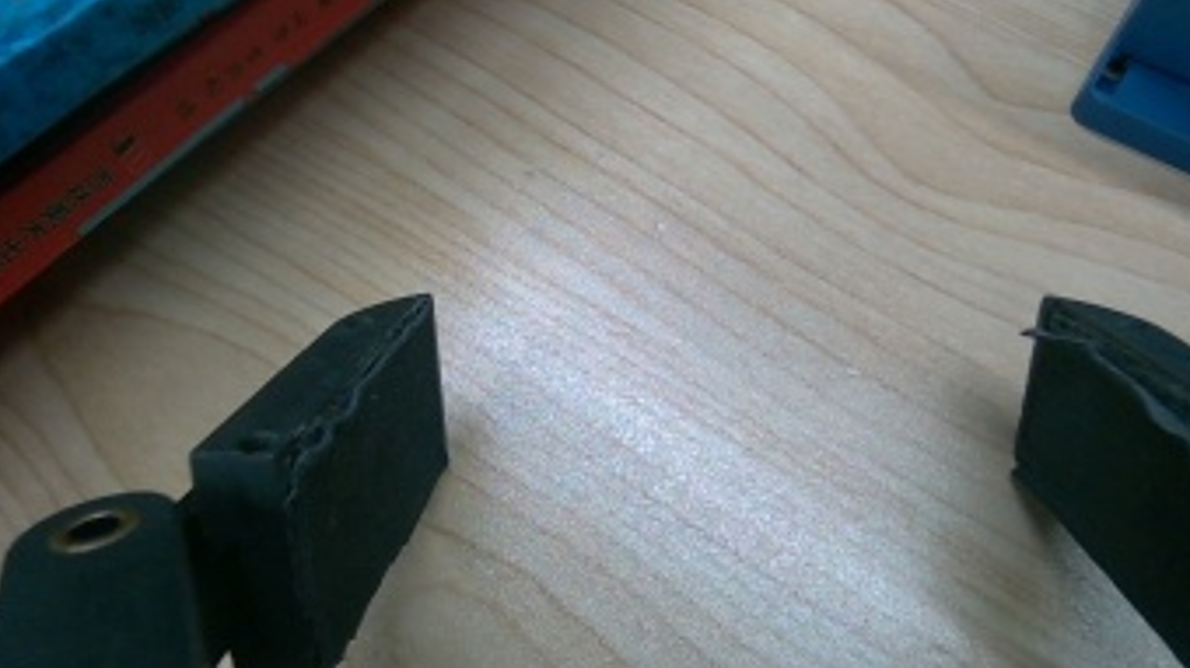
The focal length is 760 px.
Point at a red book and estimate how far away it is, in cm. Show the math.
Pixel: (8, 232)
Edge pixels: (179, 48), (231, 113)
Span in pixels = √((231 - 179)² + (113 - 48)²) = 83 px
Physical span ≈ 1.3 cm
Distance = focal length · physical span / span in pixels = 760 · 1.3 / 83 = 11.9 cm
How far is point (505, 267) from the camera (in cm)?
12.1
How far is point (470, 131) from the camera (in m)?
0.133
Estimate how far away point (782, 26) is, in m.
0.145
